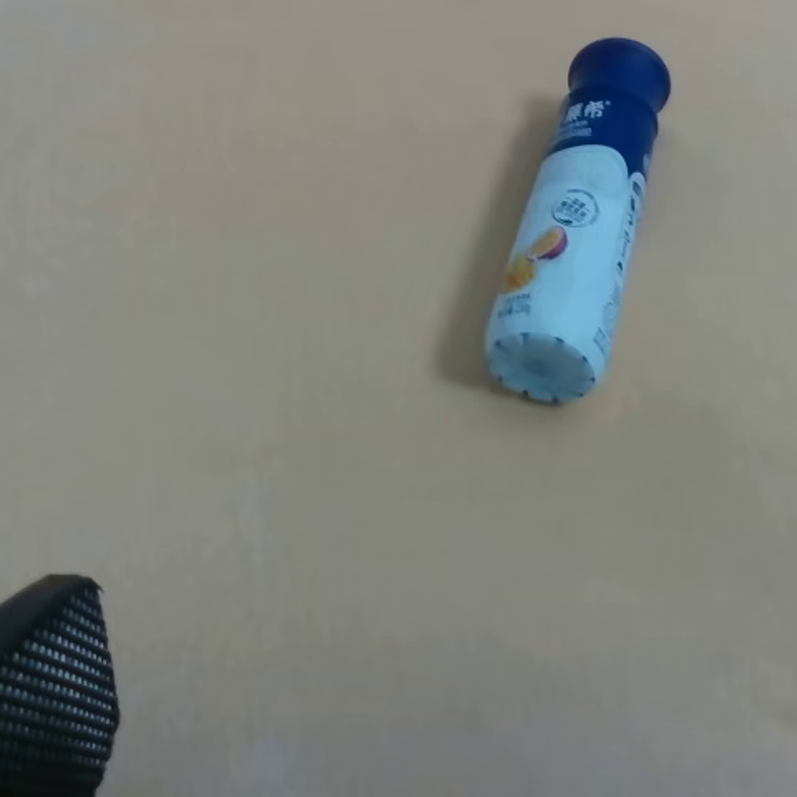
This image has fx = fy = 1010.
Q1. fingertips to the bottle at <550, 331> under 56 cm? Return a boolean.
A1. true

